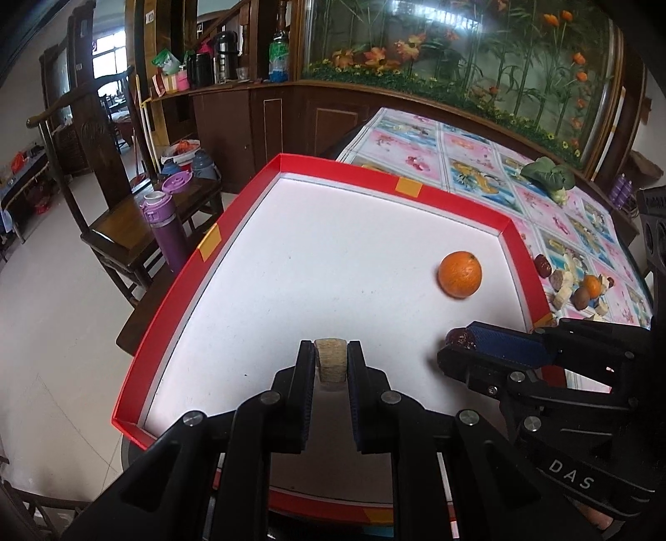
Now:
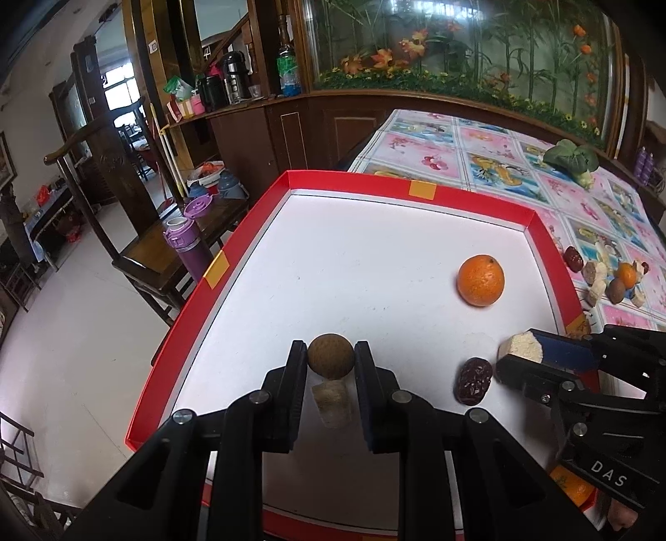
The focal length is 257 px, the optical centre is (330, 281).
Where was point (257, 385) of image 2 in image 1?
[249, 360]
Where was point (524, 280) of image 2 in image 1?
[496, 279]
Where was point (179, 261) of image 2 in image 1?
[150, 237]
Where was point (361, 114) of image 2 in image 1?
[344, 108]
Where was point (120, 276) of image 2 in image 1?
[87, 252]
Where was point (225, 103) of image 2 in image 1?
[210, 82]
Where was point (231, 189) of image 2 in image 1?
[204, 169]
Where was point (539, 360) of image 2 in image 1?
moved
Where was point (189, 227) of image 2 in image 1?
[166, 203]
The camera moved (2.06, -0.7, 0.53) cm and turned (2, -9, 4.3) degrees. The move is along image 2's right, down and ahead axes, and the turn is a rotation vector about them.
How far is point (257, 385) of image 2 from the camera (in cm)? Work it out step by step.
Same point in image 1: (249, 360)
Lens distortion: too large to triangulate
Depth ≈ 13.0 cm
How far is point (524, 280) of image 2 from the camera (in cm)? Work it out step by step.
Same point in image 1: (496, 279)
Lens distortion: too large to triangulate
Depth ≈ 16.8 cm
